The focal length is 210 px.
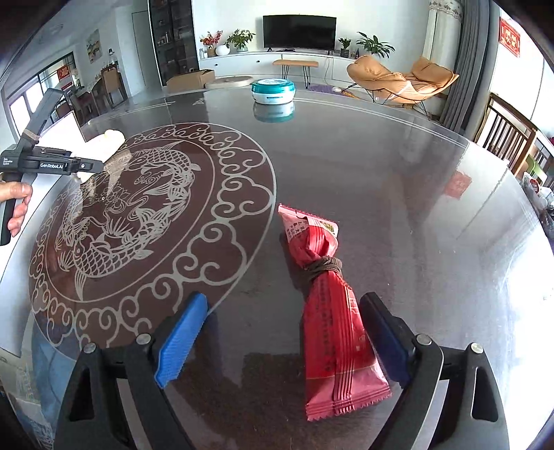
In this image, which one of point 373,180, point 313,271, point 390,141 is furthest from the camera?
point 390,141

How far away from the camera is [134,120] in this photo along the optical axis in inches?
14.63

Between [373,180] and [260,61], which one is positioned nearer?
[373,180]

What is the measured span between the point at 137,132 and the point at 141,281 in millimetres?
347

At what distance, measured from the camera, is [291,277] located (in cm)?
14.5

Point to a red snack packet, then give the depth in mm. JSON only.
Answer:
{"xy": [332, 318], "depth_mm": 98}

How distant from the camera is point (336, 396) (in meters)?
0.07

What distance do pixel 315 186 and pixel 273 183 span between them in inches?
1.61

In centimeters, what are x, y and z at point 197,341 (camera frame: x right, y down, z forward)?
(-5.3, 6.7, 11.9)

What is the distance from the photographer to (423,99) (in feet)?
3.92

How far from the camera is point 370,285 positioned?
0.14 meters

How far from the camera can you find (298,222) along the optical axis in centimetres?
13.8

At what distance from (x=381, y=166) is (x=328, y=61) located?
258.8 cm

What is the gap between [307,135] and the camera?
260 mm

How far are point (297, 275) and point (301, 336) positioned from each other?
0.04m

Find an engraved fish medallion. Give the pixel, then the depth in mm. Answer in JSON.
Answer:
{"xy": [139, 208], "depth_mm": 190}

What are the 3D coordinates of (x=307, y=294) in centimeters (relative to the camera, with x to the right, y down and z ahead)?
(1.8, 3.8, 13.7)

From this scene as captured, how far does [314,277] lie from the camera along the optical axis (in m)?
0.12

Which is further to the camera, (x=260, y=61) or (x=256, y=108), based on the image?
(x=260, y=61)
